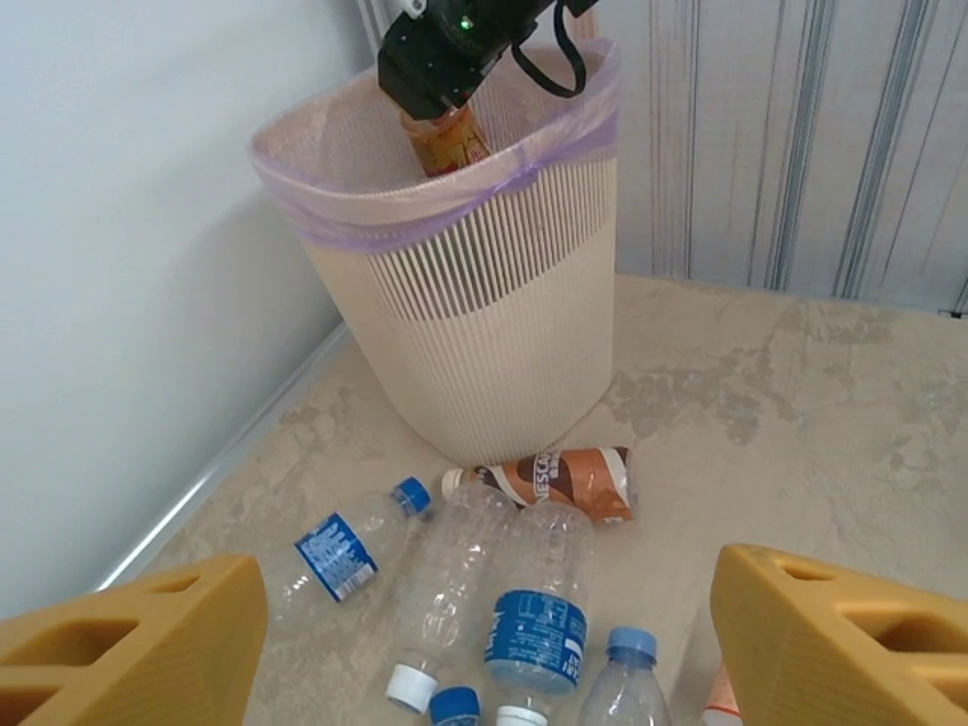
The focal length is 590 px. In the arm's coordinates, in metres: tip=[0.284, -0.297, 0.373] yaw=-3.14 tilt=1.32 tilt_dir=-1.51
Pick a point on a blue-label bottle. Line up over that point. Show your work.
Blue-label bottle: at (539, 611)
Going straight down, the gripper lands: below the picture
Offset right in the picture ≈ -0.023 m
Offset up in the picture ≈ 0.136 m
Picture right, in the arm's axes = (cos(yaw), sin(yaw)) = (cos(-3.14), sin(-3.14)) = (-1.000, -0.002)
Picture up, in the arm's axes = (-sin(yaw), cos(yaw)) = (0.002, -1.000)
Move = offset right * picture right + offset up * picture up = -0.023 * (-1.000, -0.002) + 0.136 * (0.002, -1.000) = (0.023, -0.136) m
New position = tip + move = (0.284, -0.297) + (0.023, -0.136) = (0.307, -0.433) m
Length of the move = sqrt(0.023^2 + (-0.136)^2) = 0.138 m
Lined up to begin with (within 0.02 m)? 0.138 >= 0.02, so no
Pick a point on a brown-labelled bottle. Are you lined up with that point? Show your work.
Brown-labelled bottle: at (560, 478)
Going straight down, the gripper lands: below the picture
Offset right in the picture ≈ 0.000 m
Offset up in the picture ≈ 0.243 m
Picture right, in the arm's axes = (cos(yaw), sin(yaw)) = (cos(-3.14), sin(-3.14)) = (-1.000, -0.002)
Picture up, in the arm's axes = (-sin(yaw), cos(yaw)) = (0.002, -1.000)
Move = offset right * picture right + offset up * picture up = 0.000 * (-1.000, -0.002) + 0.243 * (0.002, -1.000) = (0.000, -0.243) m
New position = tip + move = (0.284, -0.297) + (0.000, -0.243) = (0.284, -0.540) m
Length of the move = sqrt(0.000^2 + (-0.243)^2) = 0.243 m
Lined up (within 0.02 m)? 0.243 >= 0.02, so no
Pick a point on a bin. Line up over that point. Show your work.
Bin: at (469, 333)
Going straight down, the gripper lands: below the picture
Offset right in the picture ≈ -0.047 m
Offset up in the picture ≈ 0.286 m
Picture right, in the arm's axes = (cos(yaw), sin(yaw)) = (cos(-3.14), sin(-3.14)) = (-1.000, -0.002)
Picture up, in the arm's axes = (-sin(yaw), cos(yaw)) = (0.002, -1.000)
Move = offset right * picture right + offset up * picture up = -0.047 * (-1.000, -0.002) + 0.286 * (0.002, -1.000) = (0.048, -0.286) m
New position = tip + move = (0.284, -0.297) + (0.048, -0.286) = (0.332, -0.583) m
Length of the move = sqrt(0.048^2 + (-0.286)^2) = 0.290 m
Lined up to begin with (within 0.02 m)? 0.290 >= 0.02, so no
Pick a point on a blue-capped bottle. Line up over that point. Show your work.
Blue-capped bottle: at (620, 672)
Going straight down, the gripper lands: below the picture
Offset right in the picture ≈ 0.023 m
Offset up in the picture ≈ 0.106 m
Picture right, in the arm's axes = (cos(yaw), sin(yaw)) = (cos(-3.14), sin(-3.14)) = (-1.000, -0.002)
Picture up, in the arm's axes = (-sin(yaw), cos(yaw)) = (0.002, -1.000)
Move = offset right * picture right + offset up * picture up = 0.023 * (-1.000, -0.002) + 0.106 * (0.002, -1.000) = (-0.023, -0.106) m
New position = tip + move = (0.284, -0.297) + (-0.023, -0.106) = (0.261, -0.403) m
Length of the move = sqrt((-0.023)^2 + (-0.106)^2) = 0.108 m
Lined up to begin with (within 0.02 m)? 0.108 >= 0.02, so no
